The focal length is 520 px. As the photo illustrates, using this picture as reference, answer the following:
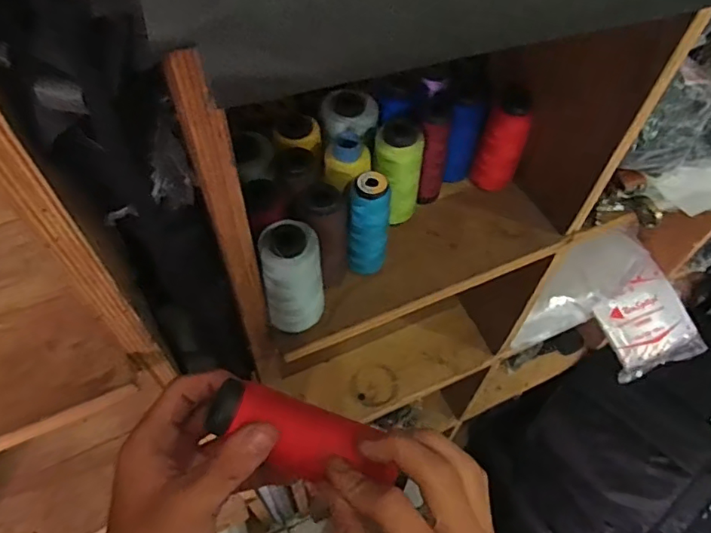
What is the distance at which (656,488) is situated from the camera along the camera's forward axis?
0.899 metres

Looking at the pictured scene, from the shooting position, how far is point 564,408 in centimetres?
102.2

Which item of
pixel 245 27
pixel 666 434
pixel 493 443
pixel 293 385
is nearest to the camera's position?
pixel 245 27

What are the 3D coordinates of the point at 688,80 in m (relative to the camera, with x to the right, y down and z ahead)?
(0.330, -0.185, 0.522)

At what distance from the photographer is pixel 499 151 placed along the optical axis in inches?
21.52

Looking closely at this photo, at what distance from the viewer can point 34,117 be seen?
0.252 m

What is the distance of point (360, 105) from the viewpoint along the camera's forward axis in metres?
0.498

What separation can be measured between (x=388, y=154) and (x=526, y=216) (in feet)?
0.605

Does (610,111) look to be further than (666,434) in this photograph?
No

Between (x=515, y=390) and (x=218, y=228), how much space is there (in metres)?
0.884

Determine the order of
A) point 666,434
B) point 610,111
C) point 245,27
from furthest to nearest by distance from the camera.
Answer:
point 666,434, point 610,111, point 245,27

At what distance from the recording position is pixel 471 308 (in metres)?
0.804

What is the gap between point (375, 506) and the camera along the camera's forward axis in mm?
247

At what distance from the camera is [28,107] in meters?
0.248

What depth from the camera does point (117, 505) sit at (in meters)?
0.265

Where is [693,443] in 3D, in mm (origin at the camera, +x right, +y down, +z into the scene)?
(584, 306, 909)

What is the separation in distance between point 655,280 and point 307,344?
0.659 m

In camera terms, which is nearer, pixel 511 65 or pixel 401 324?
pixel 511 65

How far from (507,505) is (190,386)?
1.002 m

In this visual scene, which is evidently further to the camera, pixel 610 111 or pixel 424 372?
pixel 424 372

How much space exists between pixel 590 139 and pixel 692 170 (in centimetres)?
21.6

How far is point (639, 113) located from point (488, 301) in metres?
0.410

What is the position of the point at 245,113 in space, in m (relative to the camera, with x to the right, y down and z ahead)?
(-0.118, -0.165, 0.563)
